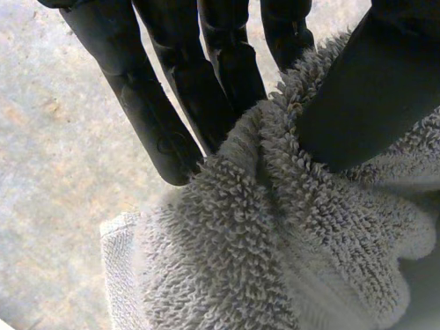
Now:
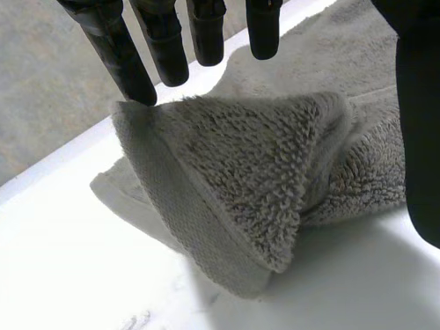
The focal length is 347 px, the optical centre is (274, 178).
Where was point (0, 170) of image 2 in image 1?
out of view
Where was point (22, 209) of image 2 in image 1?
out of view
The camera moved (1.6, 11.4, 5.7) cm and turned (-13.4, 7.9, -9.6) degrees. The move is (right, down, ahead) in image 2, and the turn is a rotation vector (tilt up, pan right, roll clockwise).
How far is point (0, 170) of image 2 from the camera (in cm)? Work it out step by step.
Match in image 1: out of view, so can't triangulate
Depth by eye ≈ 61.4 cm
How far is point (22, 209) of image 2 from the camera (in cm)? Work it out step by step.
Match in image 1: out of view, so can't triangulate
Depth by eye ≈ 47.9 cm
